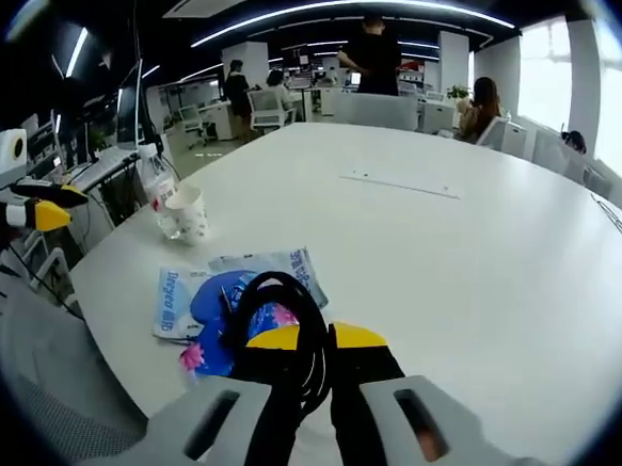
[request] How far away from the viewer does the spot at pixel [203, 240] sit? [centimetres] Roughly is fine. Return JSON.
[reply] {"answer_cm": 35}
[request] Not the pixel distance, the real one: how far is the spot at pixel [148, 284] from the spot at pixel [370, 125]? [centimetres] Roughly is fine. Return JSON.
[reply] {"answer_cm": 115}
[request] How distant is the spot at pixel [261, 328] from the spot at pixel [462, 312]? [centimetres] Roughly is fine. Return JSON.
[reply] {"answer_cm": 23}
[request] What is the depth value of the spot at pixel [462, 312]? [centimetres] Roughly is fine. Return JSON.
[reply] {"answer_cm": 22}
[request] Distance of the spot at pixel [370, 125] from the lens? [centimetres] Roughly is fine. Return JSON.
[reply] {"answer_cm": 105}
